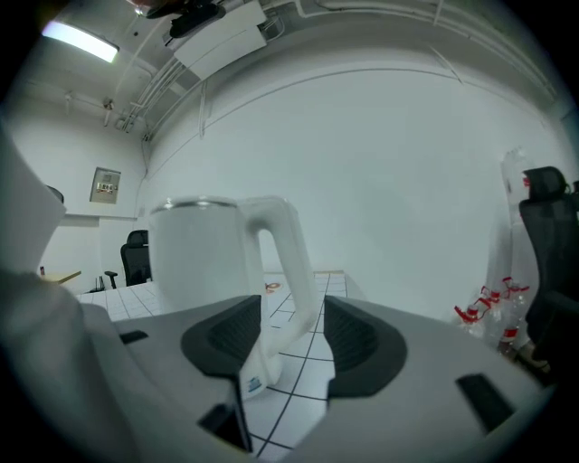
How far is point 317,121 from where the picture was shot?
70.7cm

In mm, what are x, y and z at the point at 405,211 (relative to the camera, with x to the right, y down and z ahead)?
(578, -92, 562)

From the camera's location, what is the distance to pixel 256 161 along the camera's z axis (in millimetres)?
837

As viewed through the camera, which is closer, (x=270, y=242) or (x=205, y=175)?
(x=270, y=242)

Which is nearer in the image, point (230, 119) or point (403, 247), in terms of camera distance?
point (403, 247)

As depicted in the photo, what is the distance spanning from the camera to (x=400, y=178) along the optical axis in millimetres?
568

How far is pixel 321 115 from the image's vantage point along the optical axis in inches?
27.55

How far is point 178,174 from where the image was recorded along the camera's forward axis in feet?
3.819

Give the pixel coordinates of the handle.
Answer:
[290, 263]

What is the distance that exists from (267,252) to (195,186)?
0.904 meters

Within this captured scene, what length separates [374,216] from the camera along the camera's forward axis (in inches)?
24.25

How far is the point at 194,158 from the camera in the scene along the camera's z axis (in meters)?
1.077

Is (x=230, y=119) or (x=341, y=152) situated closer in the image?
(x=341, y=152)

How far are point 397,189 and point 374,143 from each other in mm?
286

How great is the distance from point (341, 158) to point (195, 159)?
1274 millimetres

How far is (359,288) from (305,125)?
1003 mm

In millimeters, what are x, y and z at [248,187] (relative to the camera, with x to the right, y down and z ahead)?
(-276, -274, 852)

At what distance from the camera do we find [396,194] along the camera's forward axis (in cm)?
57.7
